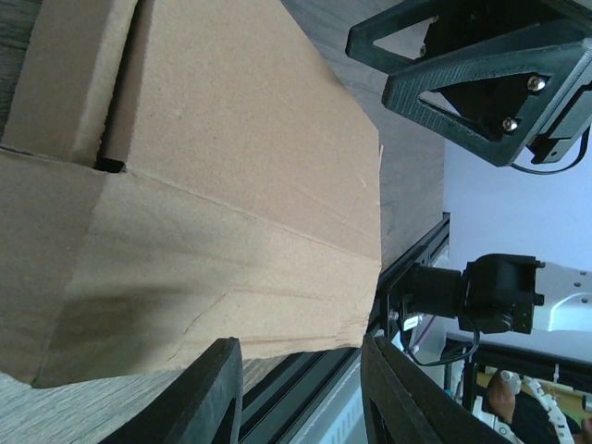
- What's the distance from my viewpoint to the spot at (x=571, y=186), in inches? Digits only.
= 24.7
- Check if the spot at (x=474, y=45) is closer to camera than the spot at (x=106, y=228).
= no
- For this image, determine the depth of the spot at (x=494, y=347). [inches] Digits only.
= 29.5
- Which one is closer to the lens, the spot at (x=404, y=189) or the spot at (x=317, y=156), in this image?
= spot at (x=317, y=156)
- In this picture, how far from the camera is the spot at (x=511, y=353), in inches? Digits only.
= 28.8
